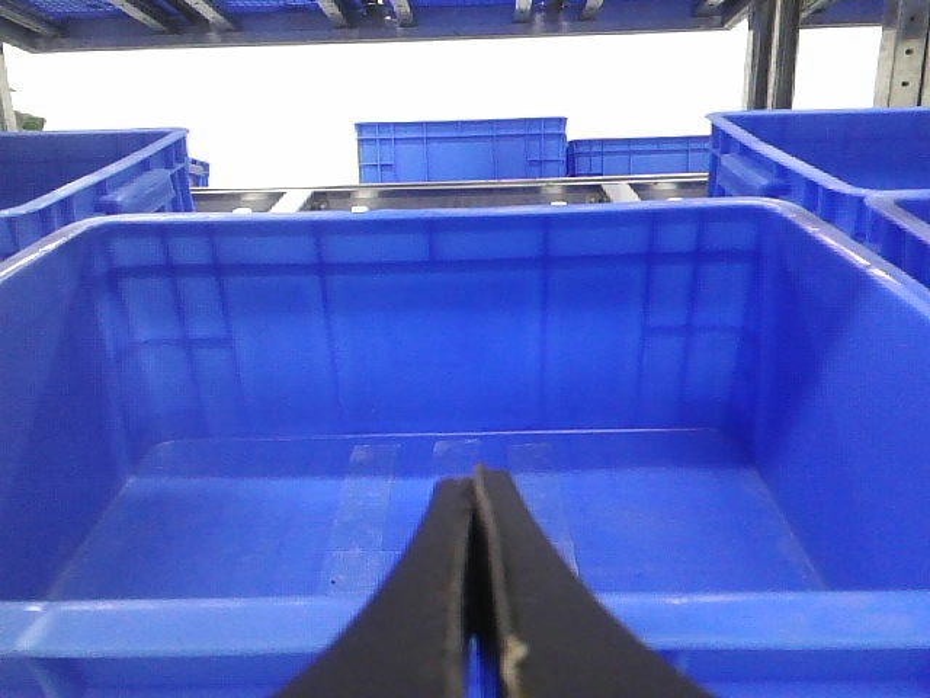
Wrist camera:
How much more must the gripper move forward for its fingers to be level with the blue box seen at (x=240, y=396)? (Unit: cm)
Approximately 32.8 cm
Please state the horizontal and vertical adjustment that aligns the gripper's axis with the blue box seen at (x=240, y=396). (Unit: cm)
Left by 14.7 cm, then down by 13.2 cm
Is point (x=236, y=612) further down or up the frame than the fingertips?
Down
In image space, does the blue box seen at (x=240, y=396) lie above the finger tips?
Yes
